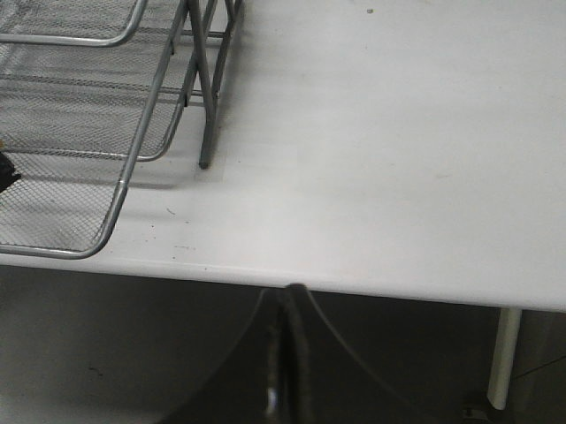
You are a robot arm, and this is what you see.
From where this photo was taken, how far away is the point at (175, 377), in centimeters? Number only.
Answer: 104.2
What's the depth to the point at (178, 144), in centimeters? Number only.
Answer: 46.8
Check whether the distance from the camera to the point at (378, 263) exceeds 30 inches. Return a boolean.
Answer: false
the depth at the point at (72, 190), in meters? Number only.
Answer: 0.440
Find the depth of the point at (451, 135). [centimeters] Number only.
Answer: 46.8
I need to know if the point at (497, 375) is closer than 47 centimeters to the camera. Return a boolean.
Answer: false
